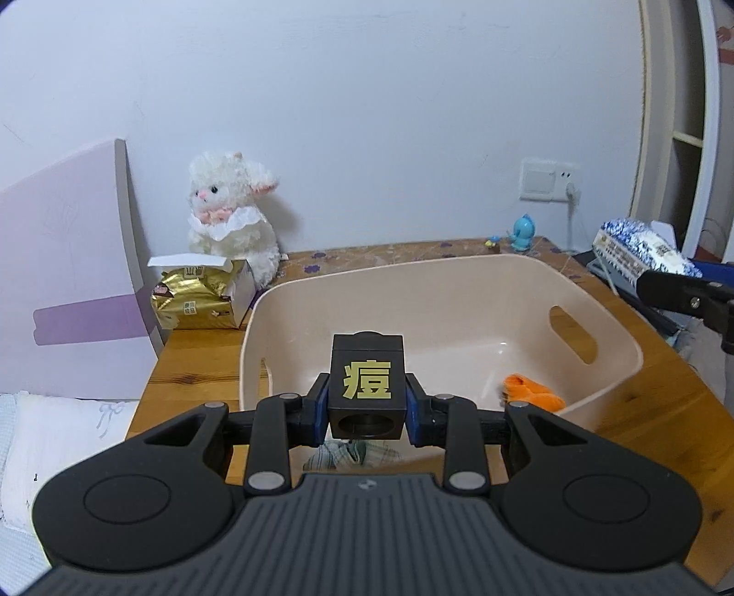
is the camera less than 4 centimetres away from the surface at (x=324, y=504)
No

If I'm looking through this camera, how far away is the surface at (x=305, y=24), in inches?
Close to 17.2 inches.

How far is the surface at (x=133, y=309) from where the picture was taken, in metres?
Somewhere near 0.544 metres.

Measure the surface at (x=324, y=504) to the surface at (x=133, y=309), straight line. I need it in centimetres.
Around 65.9 centimetres.

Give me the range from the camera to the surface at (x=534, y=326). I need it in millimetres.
Roughly 353 millimetres from the viewpoint.

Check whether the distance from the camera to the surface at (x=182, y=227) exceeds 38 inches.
No

